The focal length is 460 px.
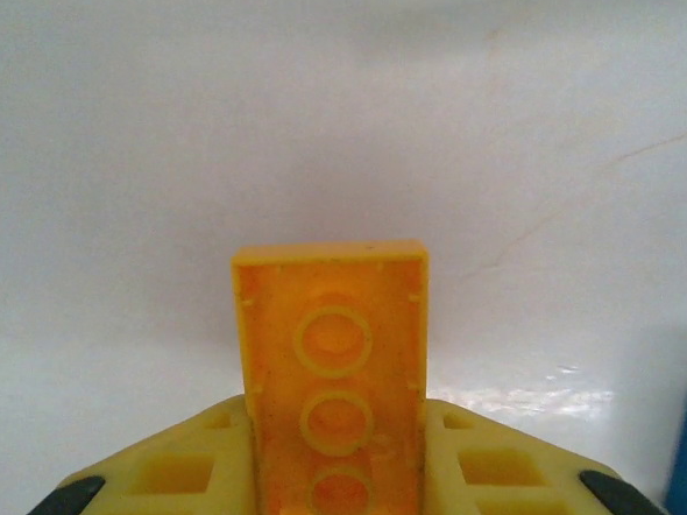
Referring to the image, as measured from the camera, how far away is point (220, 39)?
11.2 cm

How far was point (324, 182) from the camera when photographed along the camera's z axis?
0.118m

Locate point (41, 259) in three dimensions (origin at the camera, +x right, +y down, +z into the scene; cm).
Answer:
(-8.3, 0.0, 12.3)

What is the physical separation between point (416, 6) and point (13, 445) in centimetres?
16.7

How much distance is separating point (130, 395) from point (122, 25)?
100 millimetres

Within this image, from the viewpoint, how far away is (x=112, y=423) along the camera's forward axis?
132mm

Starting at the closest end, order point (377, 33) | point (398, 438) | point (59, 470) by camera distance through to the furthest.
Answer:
point (398, 438) → point (377, 33) → point (59, 470)

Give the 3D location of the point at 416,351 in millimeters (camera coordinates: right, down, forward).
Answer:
(12, 16, 77)

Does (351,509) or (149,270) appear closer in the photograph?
(351,509)

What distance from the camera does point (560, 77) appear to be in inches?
4.46

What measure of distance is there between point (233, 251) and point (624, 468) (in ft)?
0.419

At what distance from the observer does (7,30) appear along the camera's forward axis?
0.112m

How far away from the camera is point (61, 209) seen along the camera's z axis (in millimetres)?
120

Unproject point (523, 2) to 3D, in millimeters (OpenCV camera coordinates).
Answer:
(43, -61, 110)

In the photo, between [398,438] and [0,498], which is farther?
[0,498]

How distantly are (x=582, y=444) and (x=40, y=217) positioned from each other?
164 millimetres

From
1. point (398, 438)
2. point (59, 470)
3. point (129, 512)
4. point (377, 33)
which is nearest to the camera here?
point (129, 512)

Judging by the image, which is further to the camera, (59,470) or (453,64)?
(59,470)

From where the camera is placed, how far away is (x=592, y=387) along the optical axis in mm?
128

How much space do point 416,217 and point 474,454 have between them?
6.4cm

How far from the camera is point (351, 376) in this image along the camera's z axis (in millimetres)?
77

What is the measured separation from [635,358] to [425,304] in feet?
0.287

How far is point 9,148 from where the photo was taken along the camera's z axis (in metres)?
0.117
